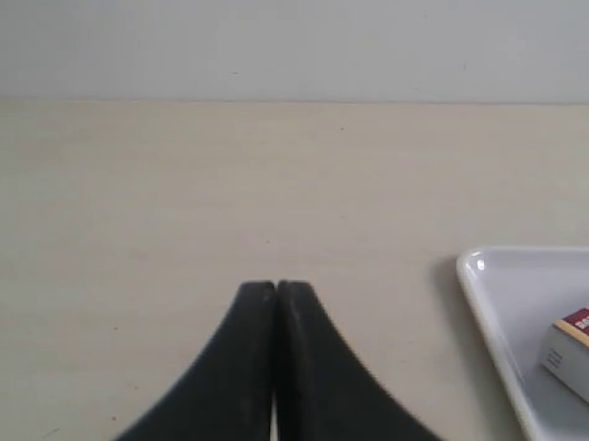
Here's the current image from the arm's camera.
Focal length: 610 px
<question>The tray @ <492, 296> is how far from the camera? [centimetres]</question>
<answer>42.6 centimetres</answer>
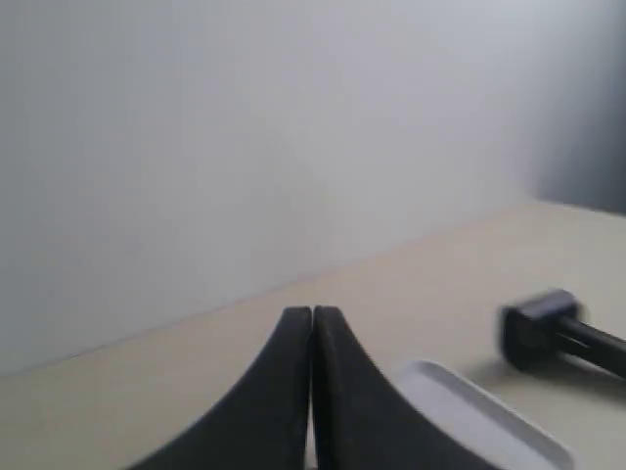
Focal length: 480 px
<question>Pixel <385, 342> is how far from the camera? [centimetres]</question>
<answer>60.4 centimetres</answer>
